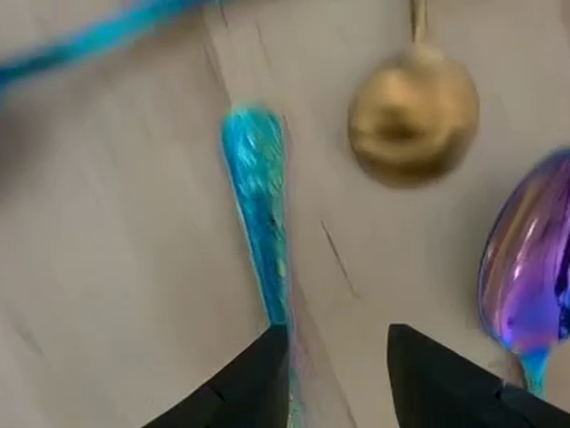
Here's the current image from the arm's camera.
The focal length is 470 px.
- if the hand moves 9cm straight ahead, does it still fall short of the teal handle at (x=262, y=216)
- nope
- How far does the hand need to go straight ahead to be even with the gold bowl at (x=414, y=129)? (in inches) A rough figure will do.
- 2in
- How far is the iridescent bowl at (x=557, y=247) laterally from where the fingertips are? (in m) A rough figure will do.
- right: 0.06m
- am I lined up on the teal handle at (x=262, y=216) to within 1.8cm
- nope
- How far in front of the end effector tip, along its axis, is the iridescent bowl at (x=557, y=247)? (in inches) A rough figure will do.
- 1in
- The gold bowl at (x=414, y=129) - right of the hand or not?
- yep
